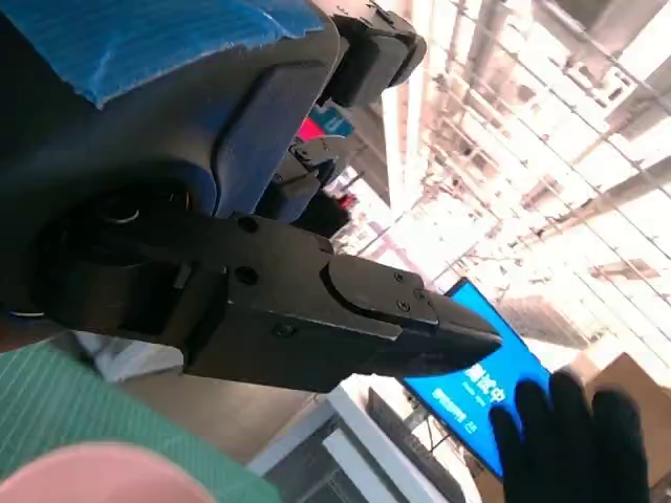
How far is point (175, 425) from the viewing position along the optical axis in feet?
1.549

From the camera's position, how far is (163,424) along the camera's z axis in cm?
45.6

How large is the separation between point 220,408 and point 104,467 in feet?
6.324

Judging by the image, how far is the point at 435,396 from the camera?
1180 millimetres

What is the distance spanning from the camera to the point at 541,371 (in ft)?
3.983

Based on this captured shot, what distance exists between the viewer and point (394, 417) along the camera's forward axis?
1197mm

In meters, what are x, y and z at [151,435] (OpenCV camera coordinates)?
(-0.192, 0.190, 0.428)

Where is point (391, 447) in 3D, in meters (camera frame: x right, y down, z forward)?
(0.146, 0.492, 1.038)

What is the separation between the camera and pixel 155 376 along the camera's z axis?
1.783 meters

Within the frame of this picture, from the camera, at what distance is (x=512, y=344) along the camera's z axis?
120.6 centimetres

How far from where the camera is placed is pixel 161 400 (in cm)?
170.1

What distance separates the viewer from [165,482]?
0.278 m

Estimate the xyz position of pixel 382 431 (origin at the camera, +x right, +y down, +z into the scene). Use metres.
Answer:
(0.124, 0.458, 1.060)
